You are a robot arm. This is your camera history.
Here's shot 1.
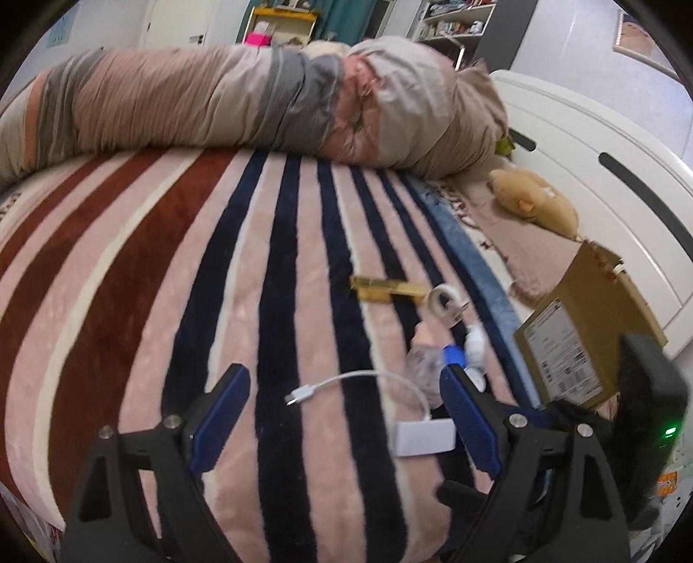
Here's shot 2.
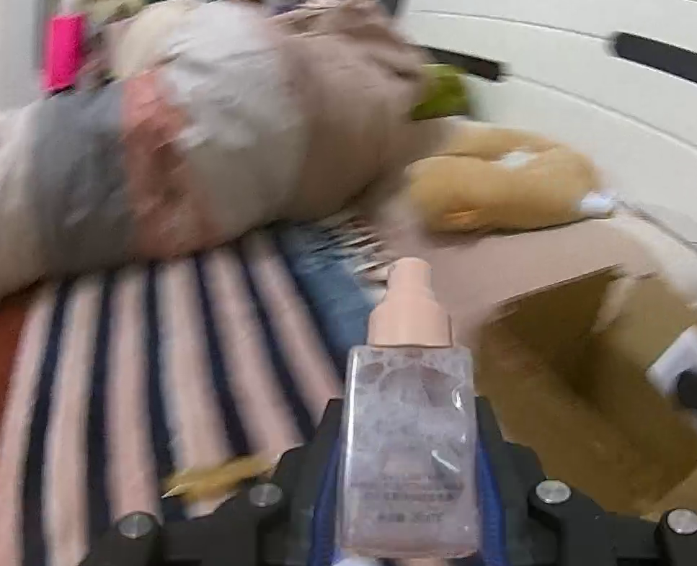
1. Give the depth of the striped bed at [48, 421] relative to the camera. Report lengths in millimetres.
357 millimetres
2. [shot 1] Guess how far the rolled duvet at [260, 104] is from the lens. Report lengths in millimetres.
383 millimetres
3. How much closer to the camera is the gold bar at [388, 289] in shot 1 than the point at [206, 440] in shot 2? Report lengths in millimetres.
90 millimetres
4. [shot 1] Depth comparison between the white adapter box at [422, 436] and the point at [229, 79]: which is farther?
the point at [229, 79]
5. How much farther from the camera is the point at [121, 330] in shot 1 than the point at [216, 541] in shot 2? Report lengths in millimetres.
98 millimetres
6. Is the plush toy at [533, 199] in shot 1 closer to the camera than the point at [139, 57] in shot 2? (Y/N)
Y
